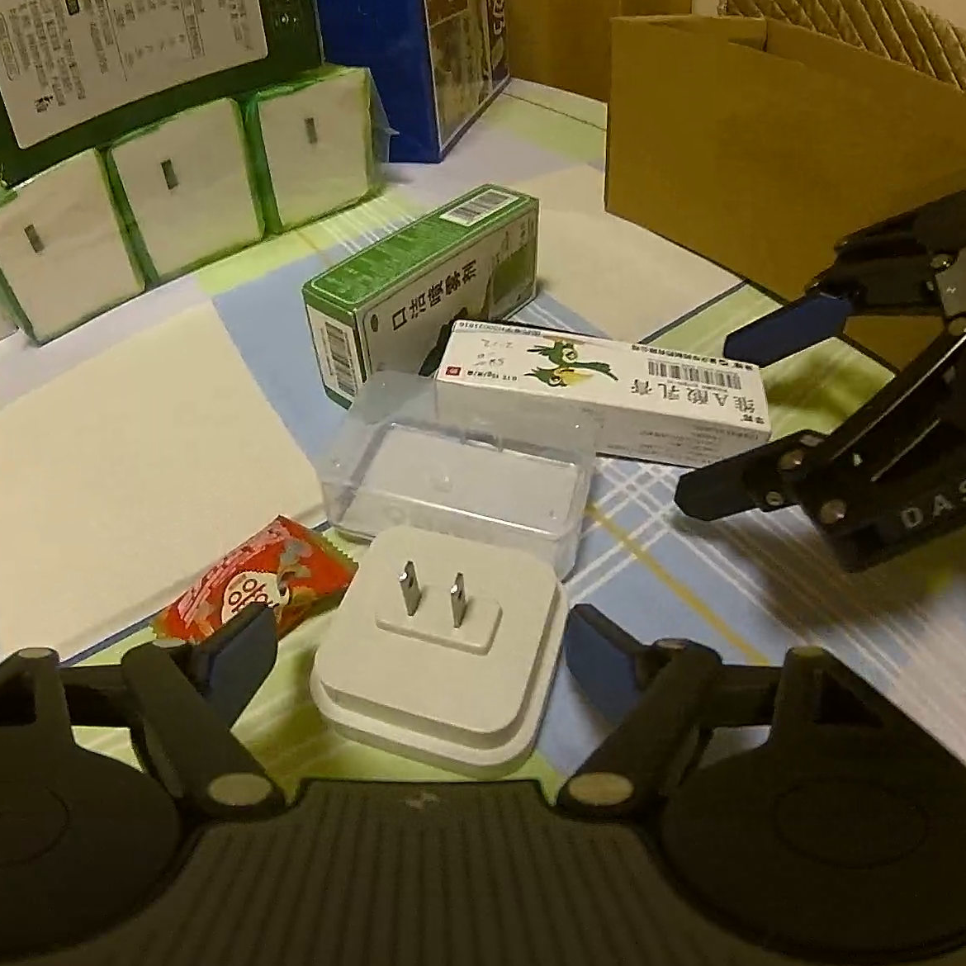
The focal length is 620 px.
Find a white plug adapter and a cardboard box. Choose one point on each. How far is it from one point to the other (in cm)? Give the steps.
White plug adapter: at (426, 671), depth ≈ 15.0 cm
Cardboard box: at (756, 139), depth ≈ 24.5 cm
Gap across the image ≈ 27.2 cm
Depth gap = 24.5 - 15.0 = 9.5 cm
Total distance = √(gap across the image² + depth gap²) = √(27.2² + 9.5²) = 28.8 cm
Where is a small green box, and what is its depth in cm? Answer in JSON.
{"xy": [467, 262], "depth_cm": 24.5}
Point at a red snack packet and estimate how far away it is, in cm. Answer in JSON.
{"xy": [283, 567], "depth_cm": 19.2}
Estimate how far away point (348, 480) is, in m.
0.22
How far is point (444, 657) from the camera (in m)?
0.15
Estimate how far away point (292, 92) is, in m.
0.31
